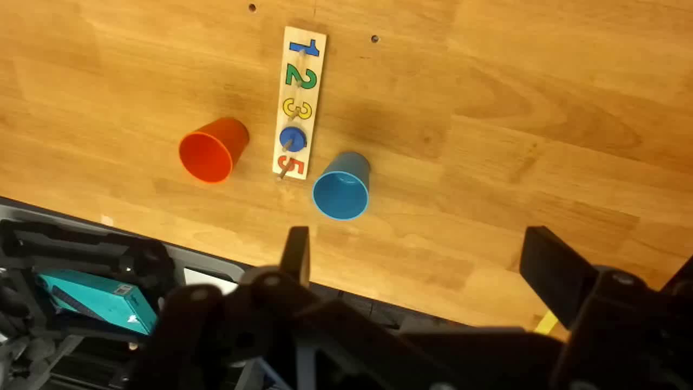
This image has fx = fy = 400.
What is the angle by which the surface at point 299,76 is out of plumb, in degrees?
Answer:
88
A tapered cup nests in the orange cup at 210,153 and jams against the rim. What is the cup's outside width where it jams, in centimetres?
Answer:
7.0
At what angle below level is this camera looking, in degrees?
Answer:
56
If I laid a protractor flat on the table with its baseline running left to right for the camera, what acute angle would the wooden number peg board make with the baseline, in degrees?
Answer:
80
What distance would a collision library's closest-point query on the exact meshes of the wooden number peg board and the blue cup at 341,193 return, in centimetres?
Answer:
2.5
